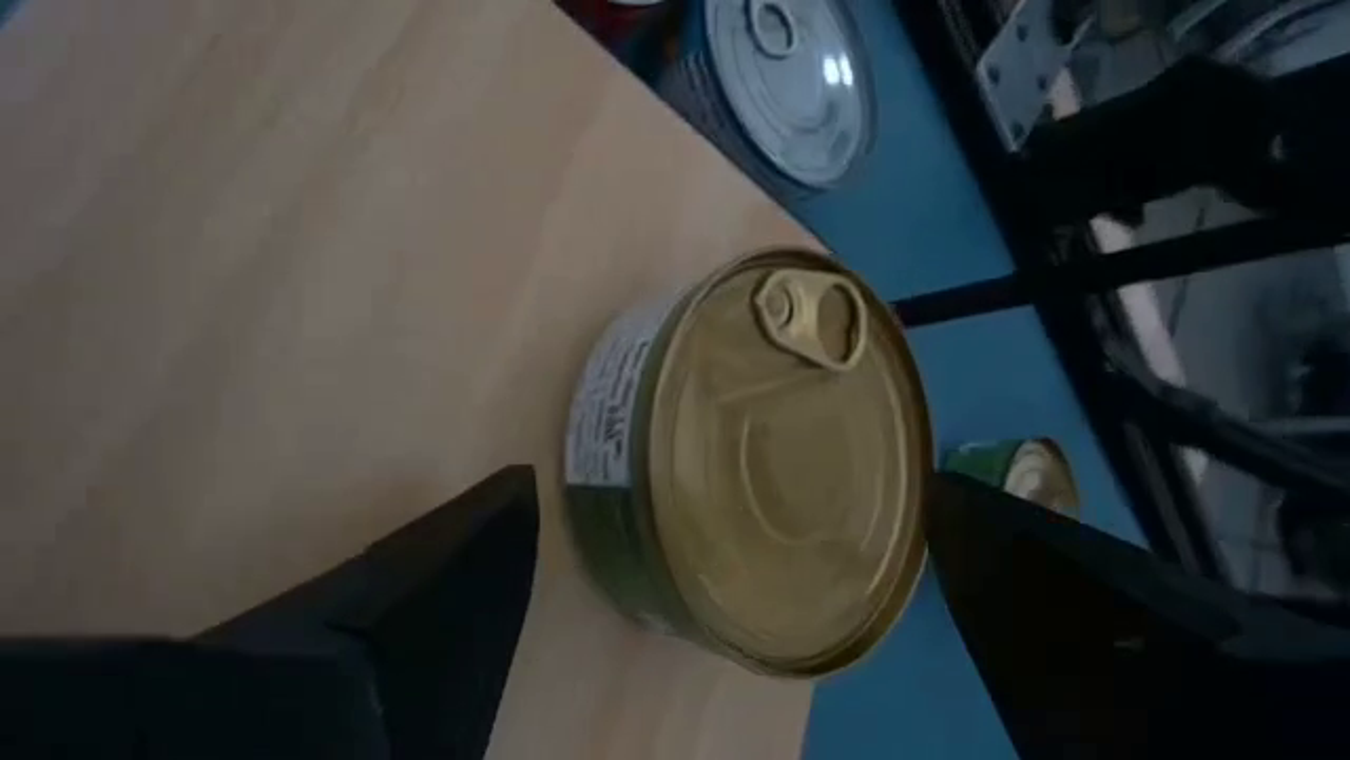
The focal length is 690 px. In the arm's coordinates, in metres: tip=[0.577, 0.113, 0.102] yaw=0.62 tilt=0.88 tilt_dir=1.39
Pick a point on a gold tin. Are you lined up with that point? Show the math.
Gold tin: at (762, 469)
Going straight down, the gripper lands at: (679, 509)
Error right in the image ≈ 0.019 m
Error up in the image ≈ 0.008 m
Image right, in the arm's axes = (cos(yaw), sin(yaw)) = (cos(0.62), sin(0.62)) = (0.814, 0.581)
Image up, in the arm's axes = (-sin(yaw), cos(yaw)) = (-0.581, 0.814)
Move = error right * image right + error up * image up = 0.019 * (0.814, 0.581) + 0.008 * (-0.581, 0.814) = (0.011, 0.018) m
Target = tip + move = (0.577, 0.113) + (0.011, 0.018) = (0.588, 0.131) m
Distance to move = sqrt(0.011^2 + 0.018^2) = 0.021 m
Lined up (within 0.02 m)? 0.021 >= 0.02, so no
